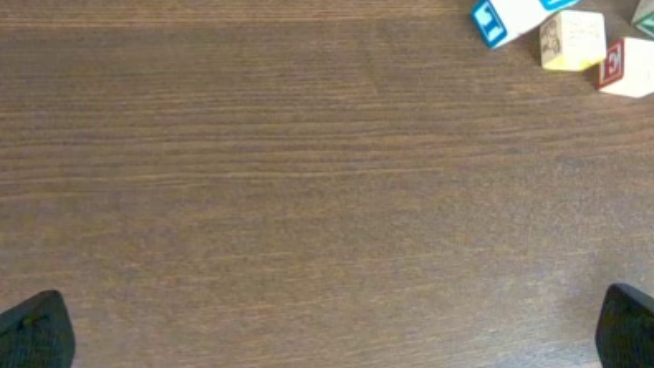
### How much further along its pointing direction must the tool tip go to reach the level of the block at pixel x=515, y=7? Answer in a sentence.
Looking down the gripper's axis, the fingertips are behind the block at pixel x=515, y=7 by 27.5 cm.

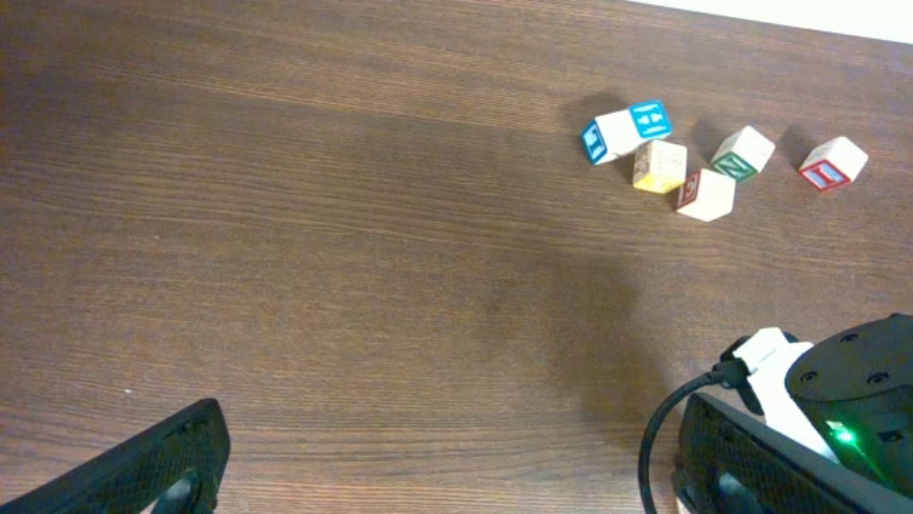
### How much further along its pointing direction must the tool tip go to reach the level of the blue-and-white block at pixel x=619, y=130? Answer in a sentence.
Looking down the gripper's axis, the fingertips are behind the blue-and-white block at pixel x=619, y=130 by 30.8 cm.

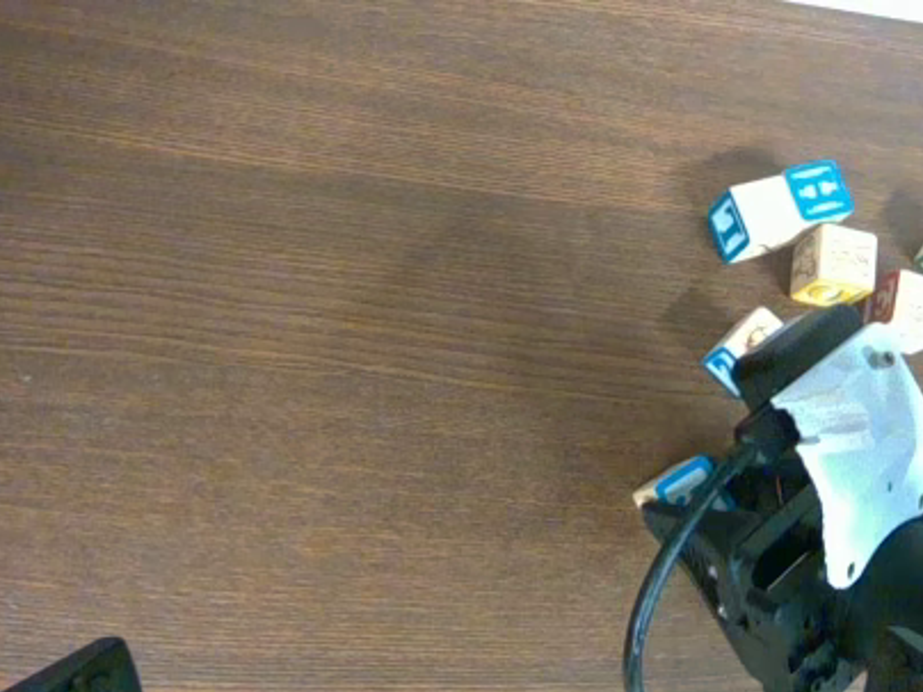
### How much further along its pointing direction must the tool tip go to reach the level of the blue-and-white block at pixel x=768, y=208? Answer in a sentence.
Looking down the gripper's axis, the fingertips are behind the blue-and-white block at pixel x=768, y=208 by 30.8 cm.

